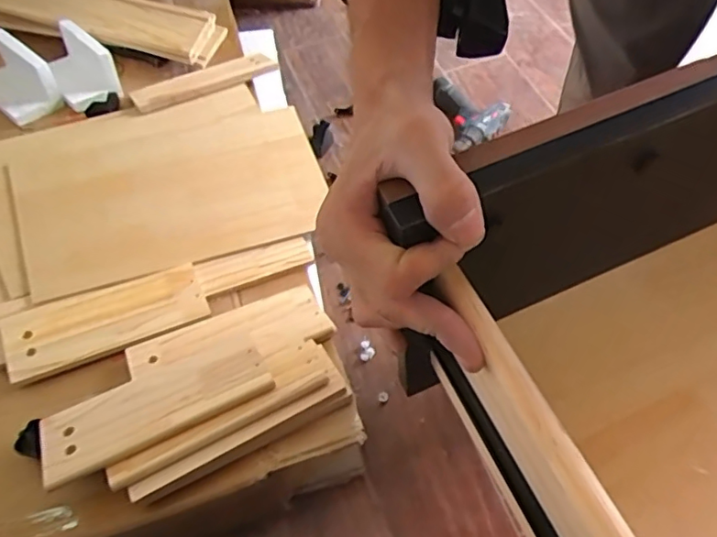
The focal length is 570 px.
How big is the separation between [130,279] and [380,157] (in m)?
0.767

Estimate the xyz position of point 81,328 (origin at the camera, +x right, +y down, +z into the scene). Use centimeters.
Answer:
(-41.7, 9.1, 87.2)

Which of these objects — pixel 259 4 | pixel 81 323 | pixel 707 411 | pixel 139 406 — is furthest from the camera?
pixel 259 4

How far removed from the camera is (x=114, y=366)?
858 mm

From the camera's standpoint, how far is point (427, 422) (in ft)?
2.883

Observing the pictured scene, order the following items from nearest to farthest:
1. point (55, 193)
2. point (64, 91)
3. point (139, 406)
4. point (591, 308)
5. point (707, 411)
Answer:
point (707, 411), point (591, 308), point (139, 406), point (55, 193), point (64, 91)

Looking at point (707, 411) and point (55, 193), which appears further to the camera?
point (55, 193)

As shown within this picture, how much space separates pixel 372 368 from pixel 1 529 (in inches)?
20.97

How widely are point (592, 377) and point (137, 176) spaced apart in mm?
880

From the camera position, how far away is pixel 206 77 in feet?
3.814

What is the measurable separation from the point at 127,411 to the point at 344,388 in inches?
11.09

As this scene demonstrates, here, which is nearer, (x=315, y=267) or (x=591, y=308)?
(x=591, y=308)

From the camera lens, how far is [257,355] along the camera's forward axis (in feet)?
2.643

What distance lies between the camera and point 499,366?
0.269 m

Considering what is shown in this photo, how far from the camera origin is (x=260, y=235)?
40.52 inches

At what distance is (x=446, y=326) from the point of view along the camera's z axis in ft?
0.900

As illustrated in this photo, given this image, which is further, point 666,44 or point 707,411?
point 666,44

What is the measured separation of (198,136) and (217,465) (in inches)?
24.46

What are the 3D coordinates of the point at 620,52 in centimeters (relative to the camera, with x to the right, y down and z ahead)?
(24.1, -19.9, 52.4)

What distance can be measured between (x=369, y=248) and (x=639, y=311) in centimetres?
22.0

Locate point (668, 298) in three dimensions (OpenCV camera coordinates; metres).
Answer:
(0.209, 0.020, 0.382)

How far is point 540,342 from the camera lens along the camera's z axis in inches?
14.70

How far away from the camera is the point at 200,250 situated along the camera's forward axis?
98.8 cm
